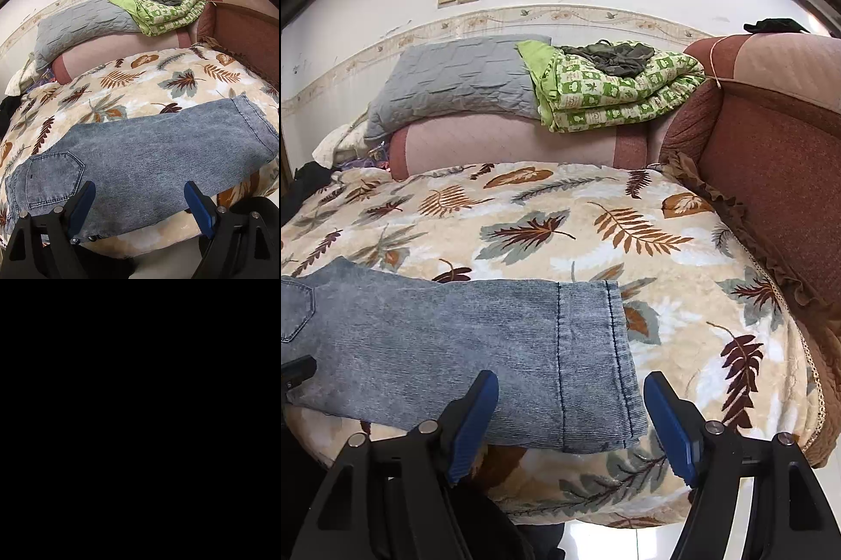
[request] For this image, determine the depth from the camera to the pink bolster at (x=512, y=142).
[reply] Around 65.5 cm
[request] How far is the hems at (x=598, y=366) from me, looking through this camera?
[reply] Around 21.4 cm
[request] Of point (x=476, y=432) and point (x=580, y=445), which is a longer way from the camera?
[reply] Point (x=580, y=445)
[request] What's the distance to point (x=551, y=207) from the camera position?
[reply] Around 46.3 cm
